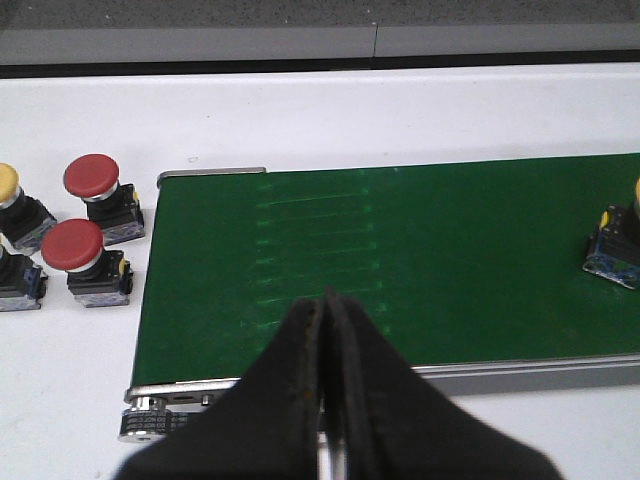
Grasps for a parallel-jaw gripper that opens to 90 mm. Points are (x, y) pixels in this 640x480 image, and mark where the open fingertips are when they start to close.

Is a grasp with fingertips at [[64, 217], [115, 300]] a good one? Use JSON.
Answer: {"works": false, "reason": "blocked"}

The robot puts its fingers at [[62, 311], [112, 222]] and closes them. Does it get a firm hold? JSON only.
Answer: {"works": true}

